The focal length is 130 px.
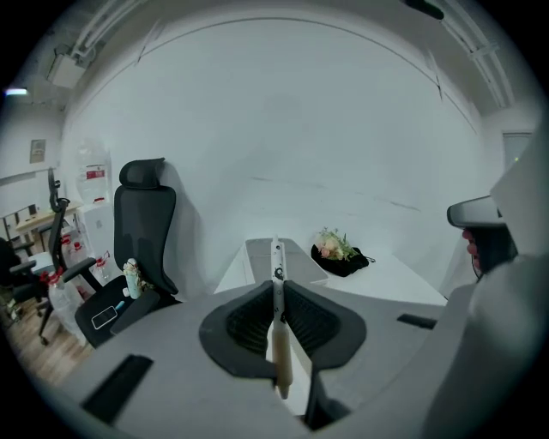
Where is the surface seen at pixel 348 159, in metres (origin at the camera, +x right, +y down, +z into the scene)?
(0.351, -0.285, 0.539)

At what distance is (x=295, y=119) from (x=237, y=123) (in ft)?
0.902

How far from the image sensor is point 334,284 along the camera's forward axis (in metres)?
0.426

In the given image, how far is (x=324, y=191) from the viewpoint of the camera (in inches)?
23.12

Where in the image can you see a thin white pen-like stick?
[275,256]

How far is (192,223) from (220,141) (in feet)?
1.543

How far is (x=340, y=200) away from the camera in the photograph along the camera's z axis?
23.33 inches

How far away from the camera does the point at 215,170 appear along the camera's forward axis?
59.1 centimetres

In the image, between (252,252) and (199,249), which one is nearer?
(252,252)

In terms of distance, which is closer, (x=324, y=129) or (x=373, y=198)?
(x=324, y=129)

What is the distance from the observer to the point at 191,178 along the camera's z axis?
0.609 metres

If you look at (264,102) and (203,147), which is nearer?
(264,102)

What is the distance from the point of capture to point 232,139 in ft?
1.795

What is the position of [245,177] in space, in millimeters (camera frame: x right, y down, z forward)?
(-138, -198, 592)

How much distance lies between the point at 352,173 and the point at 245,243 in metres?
0.584

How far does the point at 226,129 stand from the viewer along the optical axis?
53.4 centimetres

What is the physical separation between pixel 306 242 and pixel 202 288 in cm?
81.2

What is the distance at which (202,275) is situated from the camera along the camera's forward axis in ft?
2.537
